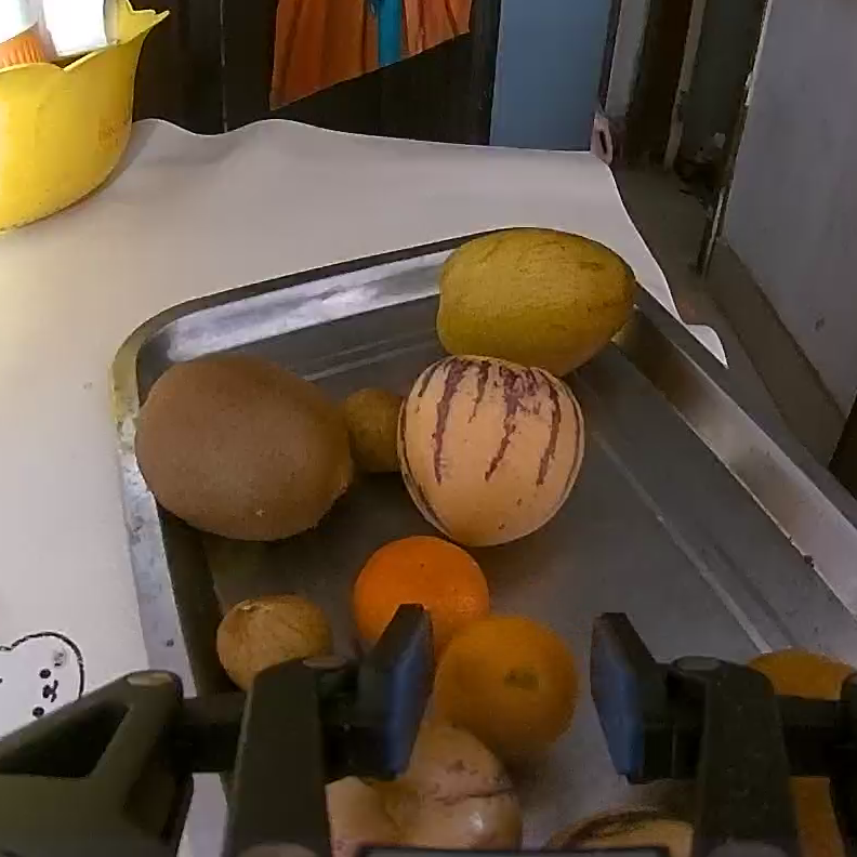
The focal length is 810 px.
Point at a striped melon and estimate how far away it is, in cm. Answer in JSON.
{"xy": [489, 435], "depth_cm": 20.7}
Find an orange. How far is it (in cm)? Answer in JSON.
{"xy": [429, 572], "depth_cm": 19.3}
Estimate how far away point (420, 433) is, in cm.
21.2
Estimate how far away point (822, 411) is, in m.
1.249
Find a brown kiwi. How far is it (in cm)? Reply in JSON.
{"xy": [242, 450], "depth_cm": 20.5}
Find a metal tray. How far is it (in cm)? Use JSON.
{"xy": [699, 528], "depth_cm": 24.2}
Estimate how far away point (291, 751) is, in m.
0.078
